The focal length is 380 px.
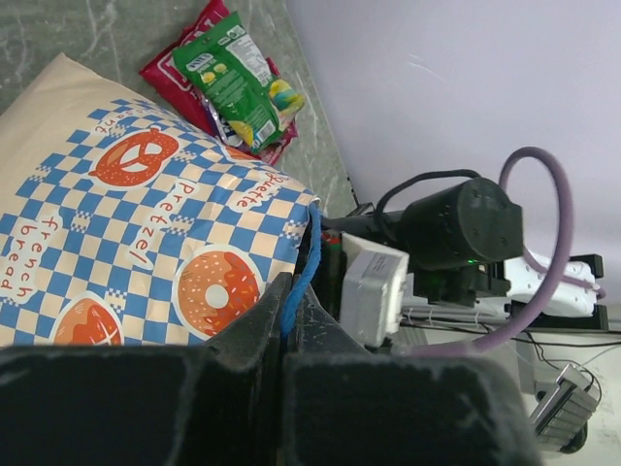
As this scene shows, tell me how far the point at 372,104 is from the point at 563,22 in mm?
336

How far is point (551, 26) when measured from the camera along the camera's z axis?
0.57 meters

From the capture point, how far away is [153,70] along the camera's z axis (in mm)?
487

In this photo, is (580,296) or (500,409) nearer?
(500,409)

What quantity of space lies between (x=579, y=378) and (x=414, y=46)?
0.66 metres

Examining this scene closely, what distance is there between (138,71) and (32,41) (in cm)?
11.6

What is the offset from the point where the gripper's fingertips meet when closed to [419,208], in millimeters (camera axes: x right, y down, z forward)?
(78, -38, 123)

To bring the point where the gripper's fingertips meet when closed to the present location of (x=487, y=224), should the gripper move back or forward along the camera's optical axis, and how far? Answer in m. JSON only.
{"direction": "forward", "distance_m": 0.098}

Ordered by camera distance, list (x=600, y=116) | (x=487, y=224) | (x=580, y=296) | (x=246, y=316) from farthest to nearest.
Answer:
(x=600, y=116)
(x=580, y=296)
(x=487, y=224)
(x=246, y=316)

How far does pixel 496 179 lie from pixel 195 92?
0.56 metres

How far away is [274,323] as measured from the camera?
94mm

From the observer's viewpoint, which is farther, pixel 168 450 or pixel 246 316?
pixel 246 316

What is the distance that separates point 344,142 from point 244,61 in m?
0.37

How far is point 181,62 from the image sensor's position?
0.48 metres

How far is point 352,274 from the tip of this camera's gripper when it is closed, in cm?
5.6

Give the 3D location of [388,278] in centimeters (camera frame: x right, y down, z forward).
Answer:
(4.0, 2.1, 19.3)

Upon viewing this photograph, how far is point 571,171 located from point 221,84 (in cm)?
60.1

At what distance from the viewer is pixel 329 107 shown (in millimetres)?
833

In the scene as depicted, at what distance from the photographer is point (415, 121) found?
2.464ft

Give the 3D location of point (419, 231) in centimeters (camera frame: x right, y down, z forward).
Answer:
(7.8, -0.3, 26.8)

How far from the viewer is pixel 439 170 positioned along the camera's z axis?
77.5 centimetres

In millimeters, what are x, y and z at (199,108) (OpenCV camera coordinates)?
(-153, -177, 527)

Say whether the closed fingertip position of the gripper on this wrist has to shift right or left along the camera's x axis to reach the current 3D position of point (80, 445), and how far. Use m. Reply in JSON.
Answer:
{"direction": "left", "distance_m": 0.020}

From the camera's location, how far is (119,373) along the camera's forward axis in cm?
3.3

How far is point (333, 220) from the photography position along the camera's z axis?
28.0cm

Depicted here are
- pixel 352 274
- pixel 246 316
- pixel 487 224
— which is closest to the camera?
pixel 246 316

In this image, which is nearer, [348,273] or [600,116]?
[348,273]
